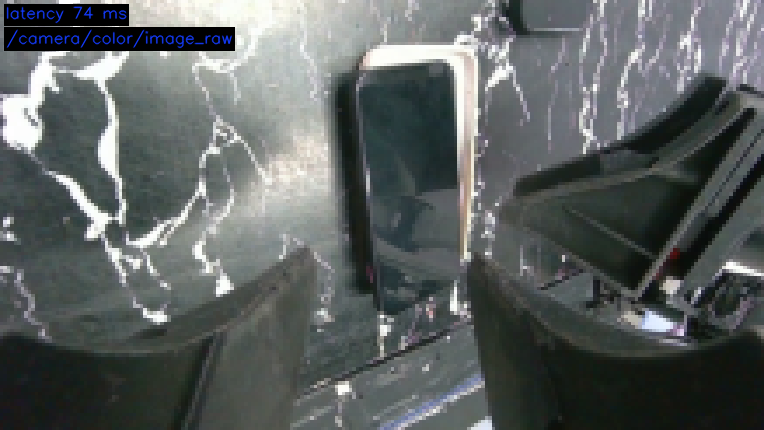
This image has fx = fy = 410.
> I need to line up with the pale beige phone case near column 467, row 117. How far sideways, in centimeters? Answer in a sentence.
It comes to 5.0 cm to the right.
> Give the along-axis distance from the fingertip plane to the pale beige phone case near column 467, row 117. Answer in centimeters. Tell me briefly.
About 13.5 cm, forward only.
